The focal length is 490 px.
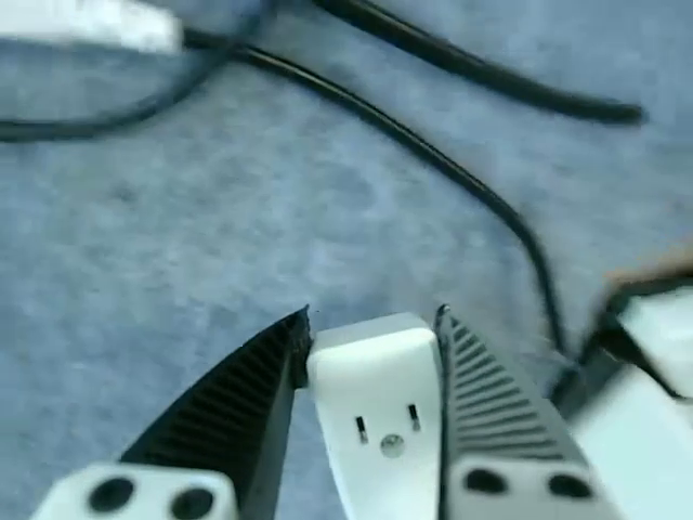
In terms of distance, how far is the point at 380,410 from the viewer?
121 mm

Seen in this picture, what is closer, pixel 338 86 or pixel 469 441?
pixel 469 441

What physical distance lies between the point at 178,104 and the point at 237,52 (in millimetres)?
19

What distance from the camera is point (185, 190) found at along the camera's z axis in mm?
128

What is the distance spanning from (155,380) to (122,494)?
8.6 centimetres

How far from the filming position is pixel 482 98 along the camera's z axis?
12.7 cm

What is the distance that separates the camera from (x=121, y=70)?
113 millimetres

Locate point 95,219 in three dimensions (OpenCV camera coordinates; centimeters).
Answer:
(-6.5, -1.1, 12.9)

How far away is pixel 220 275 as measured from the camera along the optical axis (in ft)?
0.464

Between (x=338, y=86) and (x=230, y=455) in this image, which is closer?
(x=230, y=455)

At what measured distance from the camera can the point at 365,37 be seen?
0.116 m

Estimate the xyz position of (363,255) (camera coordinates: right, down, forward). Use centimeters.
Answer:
(0.5, -0.2, 14.4)

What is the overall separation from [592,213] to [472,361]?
7.1 cm

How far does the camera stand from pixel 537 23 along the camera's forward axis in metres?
0.120

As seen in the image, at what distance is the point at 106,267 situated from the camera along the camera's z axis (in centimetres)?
13.6

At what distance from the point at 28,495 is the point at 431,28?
201mm

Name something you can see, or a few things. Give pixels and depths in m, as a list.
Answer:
- white rectangular plastic outlet socket (377, 407): 0.121 m

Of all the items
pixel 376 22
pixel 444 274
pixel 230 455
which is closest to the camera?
pixel 230 455
